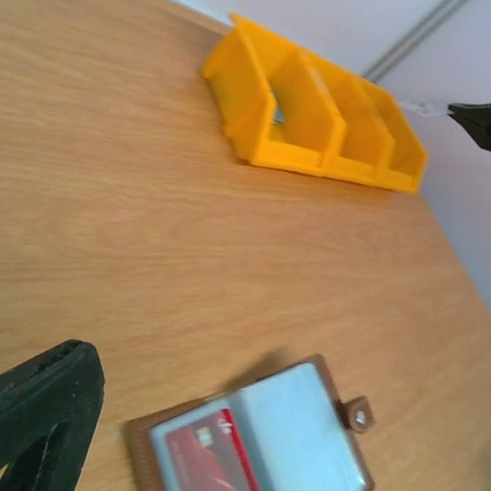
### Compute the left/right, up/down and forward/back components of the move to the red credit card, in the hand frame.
left: 6.5 centimetres, down: 19.4 centimetres, forward: 11.3 centimetres

